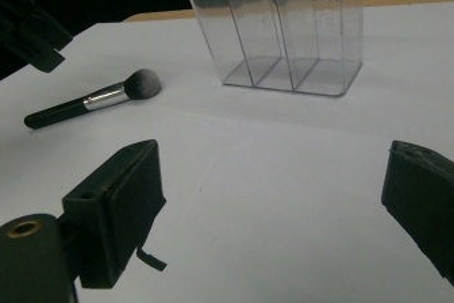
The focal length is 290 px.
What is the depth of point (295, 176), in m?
0.19
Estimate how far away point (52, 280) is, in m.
0.05
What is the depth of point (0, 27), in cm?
23.6
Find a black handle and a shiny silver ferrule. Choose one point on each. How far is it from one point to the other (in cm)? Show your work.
Black handle: pixel (72, 108), depth ≈ 32.3 cm
Shiny silver ferrule: pixel (110, 96), depth ≈ 31.9 cm
Difference across the image ≈ 4.6 cm
Depth difference = 32.3 - 31.9 = 0.4 cm
Distance = √(difference across the image² + depth difference²) = √(4.6² + 0.4²) = 4.6 cm
